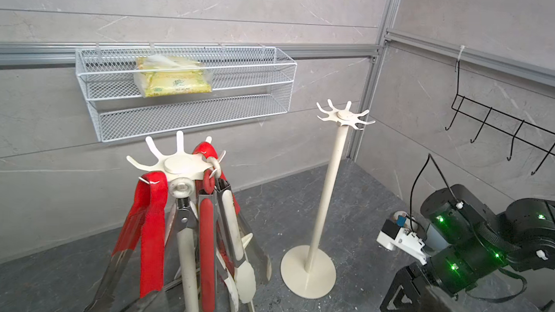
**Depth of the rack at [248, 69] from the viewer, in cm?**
About 61 cm.

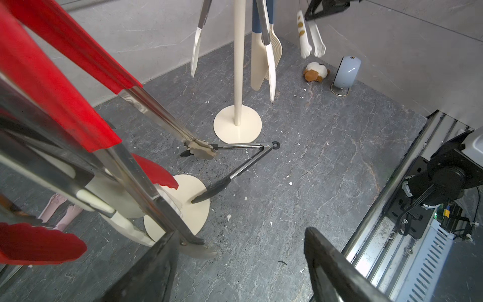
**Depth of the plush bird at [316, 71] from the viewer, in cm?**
About 58 cm.

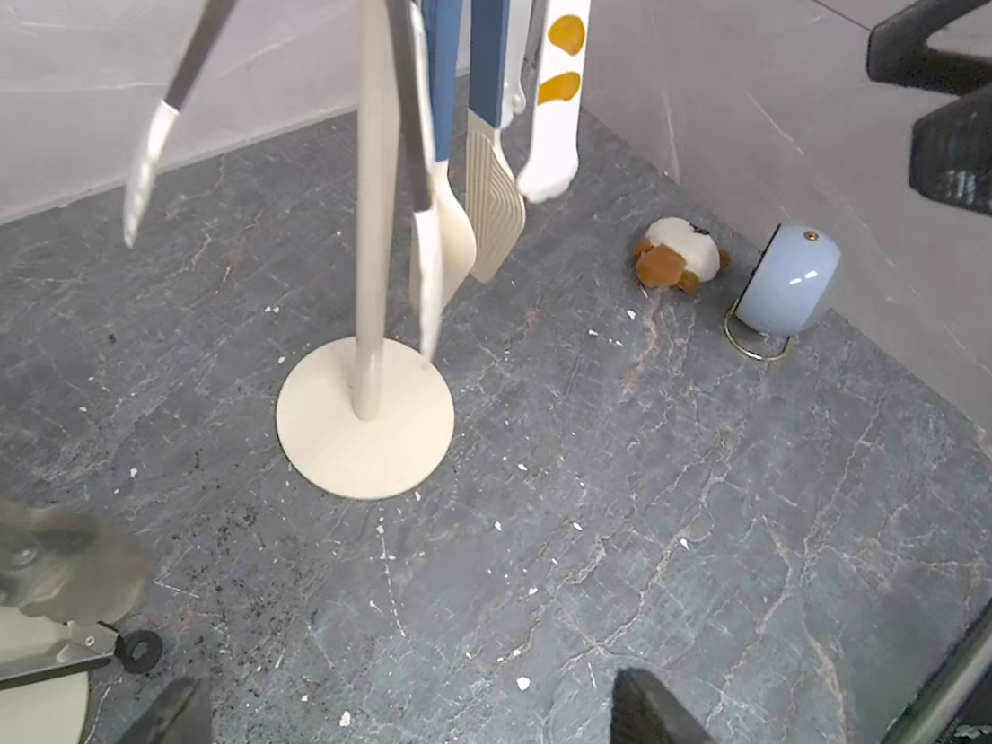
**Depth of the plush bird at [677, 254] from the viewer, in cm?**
About 57 cm.

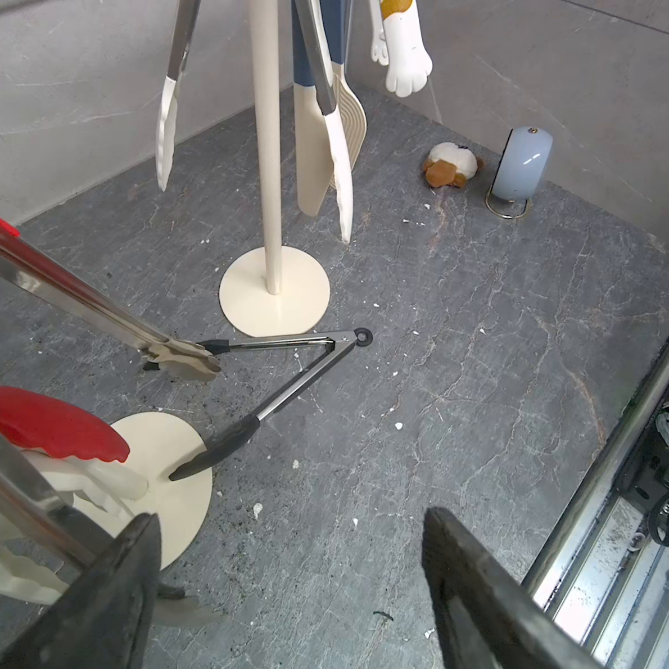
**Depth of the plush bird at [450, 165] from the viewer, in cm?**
About 57 cm.

